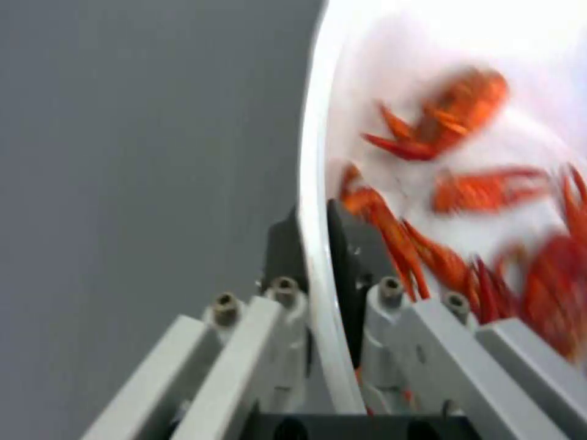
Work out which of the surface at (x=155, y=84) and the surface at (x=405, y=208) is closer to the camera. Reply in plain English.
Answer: The surface at (x=405, y=208) is the nearer one.
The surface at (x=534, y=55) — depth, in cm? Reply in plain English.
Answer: Estimated at 17.6 cm.
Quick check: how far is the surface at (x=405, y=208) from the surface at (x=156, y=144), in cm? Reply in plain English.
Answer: The distance is about 16.2 cm.
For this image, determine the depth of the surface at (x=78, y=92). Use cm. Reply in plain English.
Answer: Looks like 20.6 cm.
